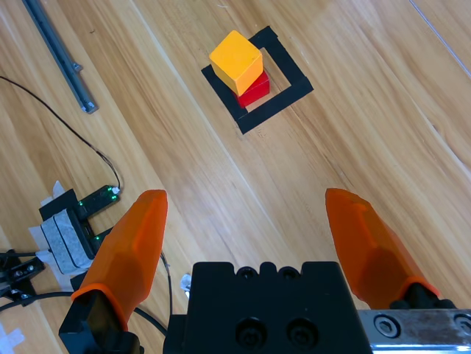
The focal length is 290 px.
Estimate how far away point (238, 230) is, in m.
0.35
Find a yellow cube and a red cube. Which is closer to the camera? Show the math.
Yellow cube: pixel (236, 59), depth ≈ 28.3 cm
Red cube: pixel (259, 88), depth ≈ 33.1 cm
Depths: 28.3 < 33.1
Closer: yellow cube
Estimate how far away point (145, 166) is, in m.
0.37
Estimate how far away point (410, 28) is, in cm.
34.3
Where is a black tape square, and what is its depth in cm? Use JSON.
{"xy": [266, 40], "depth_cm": 36.4}
